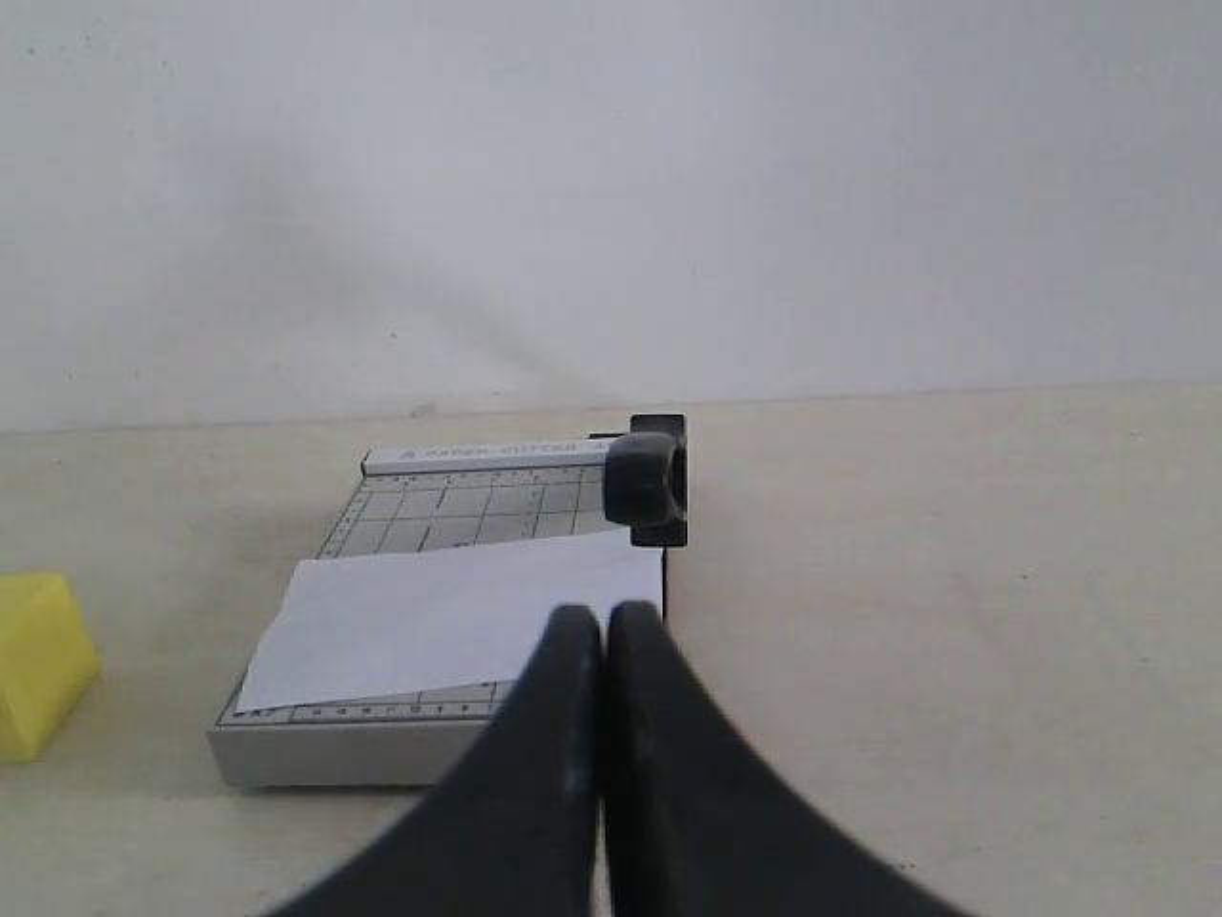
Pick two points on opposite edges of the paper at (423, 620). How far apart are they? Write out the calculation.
Physical size ≈ 18.1 cm
Opposite edges: (262, 638), (661, 594)
Size in the image = √((661 − 262)² + (638 − 594)²) = 401 px
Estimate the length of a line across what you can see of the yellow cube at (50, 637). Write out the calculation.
Physical size ≈ 7.5 cm
Opposite edges: (50, 574), (50, 738)
Size in the image = 738 − 574 = 164 px
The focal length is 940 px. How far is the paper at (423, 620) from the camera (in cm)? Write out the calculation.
Depth = focal length × physical size ÷ size in the image = 940 × 18.1 ÷ 401 = 42.4 cm
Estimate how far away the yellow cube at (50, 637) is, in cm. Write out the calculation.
Depth = focal length × physical size ÷ size in the image = 940 × 7.5 ÷ 164 = 43.0 cm
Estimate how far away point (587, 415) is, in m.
0.696
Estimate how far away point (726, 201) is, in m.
0.624
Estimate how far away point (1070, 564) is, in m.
0.483
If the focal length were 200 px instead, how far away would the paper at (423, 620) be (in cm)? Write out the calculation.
Depth = focal length × physical size ÷ size in the image = 200 × 18.1 ÷ 401 = 9.0 cm
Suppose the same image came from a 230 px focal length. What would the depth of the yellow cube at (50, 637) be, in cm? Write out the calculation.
Depth = focal length × physical size ÷ size in the image = 230 × 7.5 ÷ 164 = 10.5 cm
